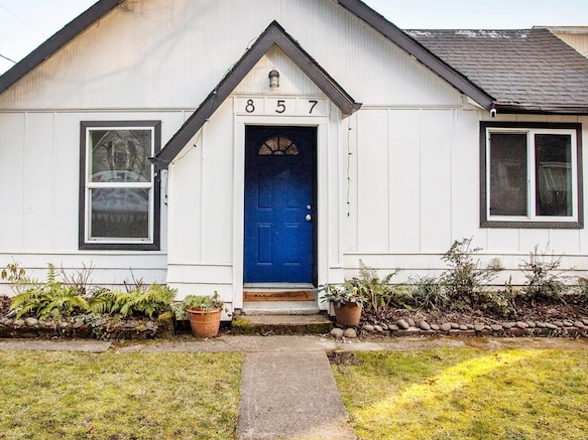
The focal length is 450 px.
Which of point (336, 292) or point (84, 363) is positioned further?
point (336, 292)

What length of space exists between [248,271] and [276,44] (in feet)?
11.5

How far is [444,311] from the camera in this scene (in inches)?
282

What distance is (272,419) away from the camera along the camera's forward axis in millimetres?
3973

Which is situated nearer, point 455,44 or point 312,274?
point 312,274

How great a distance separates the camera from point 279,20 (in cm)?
709

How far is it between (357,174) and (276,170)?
128 centimetres

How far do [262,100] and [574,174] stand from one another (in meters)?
5.32

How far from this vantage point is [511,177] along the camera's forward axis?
309 inches

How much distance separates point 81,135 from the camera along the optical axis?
6740mm

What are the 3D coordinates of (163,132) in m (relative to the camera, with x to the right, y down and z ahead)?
(-2.08, -1.40, 6.86)

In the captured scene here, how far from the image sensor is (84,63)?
22.0 ft

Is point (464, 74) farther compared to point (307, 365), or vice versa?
point (464, 74)

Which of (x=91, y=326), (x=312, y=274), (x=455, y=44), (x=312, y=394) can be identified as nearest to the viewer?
(x=312, y=394)

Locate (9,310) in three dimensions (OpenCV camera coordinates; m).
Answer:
(-4.07, 1.29, 6.13)

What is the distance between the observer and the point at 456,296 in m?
7.44

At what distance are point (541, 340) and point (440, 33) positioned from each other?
618cm

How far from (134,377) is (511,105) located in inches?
257

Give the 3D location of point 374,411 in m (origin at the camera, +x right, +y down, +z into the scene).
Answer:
(0.66, 1.64, 4.23)

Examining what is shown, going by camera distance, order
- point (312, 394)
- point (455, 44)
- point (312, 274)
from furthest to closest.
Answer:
point (455, 44) → point (312, 274) → point (312, 394)

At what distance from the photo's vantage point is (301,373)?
498cm

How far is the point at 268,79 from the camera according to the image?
20.3 ft

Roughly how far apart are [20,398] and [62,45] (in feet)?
16.8
